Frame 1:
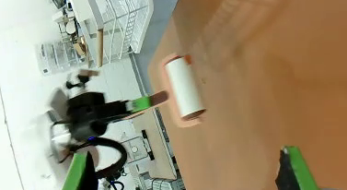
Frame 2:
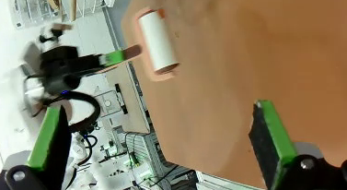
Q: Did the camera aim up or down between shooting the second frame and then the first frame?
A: up
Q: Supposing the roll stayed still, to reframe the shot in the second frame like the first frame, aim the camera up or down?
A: up
